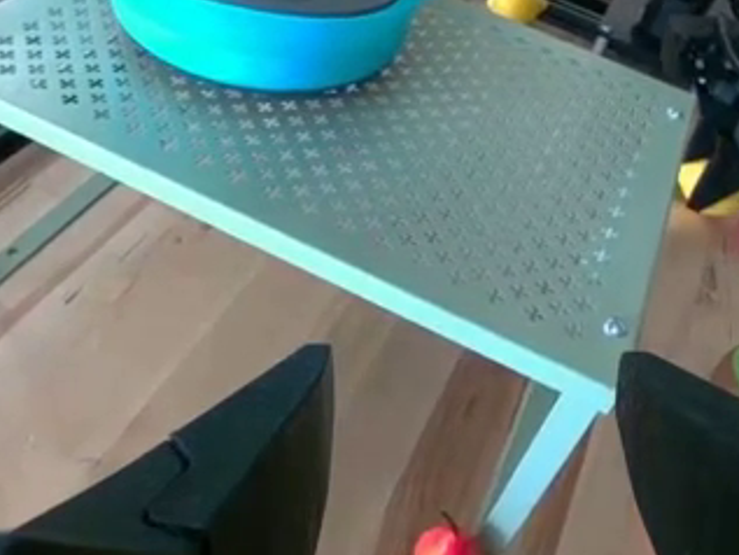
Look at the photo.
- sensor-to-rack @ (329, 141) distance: 328mm
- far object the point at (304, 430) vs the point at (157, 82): the point at (157, 82)
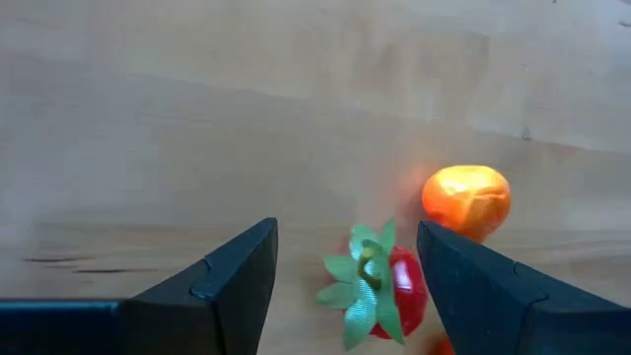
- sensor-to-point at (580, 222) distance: 184mm
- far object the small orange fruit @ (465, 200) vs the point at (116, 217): the small orange fruit @ (465, 200)
